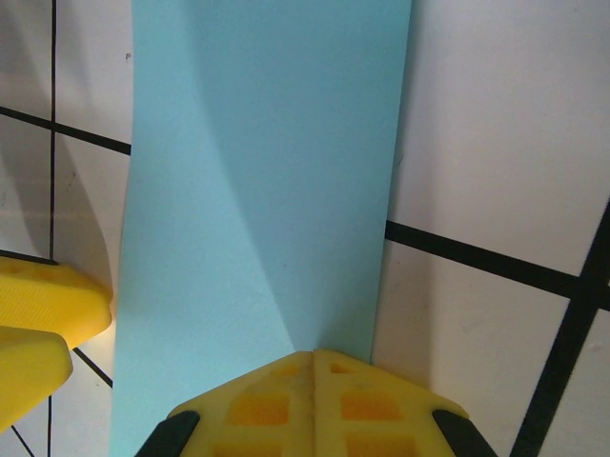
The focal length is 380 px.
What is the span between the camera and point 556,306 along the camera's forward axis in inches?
2.53

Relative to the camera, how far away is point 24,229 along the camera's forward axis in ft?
0.653

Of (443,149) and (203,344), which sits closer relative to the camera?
(443,149)

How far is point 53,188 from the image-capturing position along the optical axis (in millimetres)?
173

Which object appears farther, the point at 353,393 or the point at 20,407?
the point at 20,407

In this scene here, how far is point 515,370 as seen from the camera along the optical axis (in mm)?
69

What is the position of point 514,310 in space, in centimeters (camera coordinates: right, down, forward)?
(3.8, 1.4, 6.8)

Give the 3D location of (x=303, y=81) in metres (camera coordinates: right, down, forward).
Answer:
(0.000, -0.036, 0.089)

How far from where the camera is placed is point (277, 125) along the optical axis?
0.094m

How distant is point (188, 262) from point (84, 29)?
4.02 inches

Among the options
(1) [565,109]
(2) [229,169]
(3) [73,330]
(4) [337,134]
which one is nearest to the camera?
(1) [565,109]

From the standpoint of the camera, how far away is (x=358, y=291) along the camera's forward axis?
8.6cm

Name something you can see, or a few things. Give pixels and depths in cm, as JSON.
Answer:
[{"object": "paper", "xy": [257, 180], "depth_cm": 10.0}]

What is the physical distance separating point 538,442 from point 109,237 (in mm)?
149

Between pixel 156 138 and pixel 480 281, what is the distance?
0.346 ft

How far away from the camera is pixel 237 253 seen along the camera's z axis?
0.107 metres

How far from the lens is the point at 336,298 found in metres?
0.090
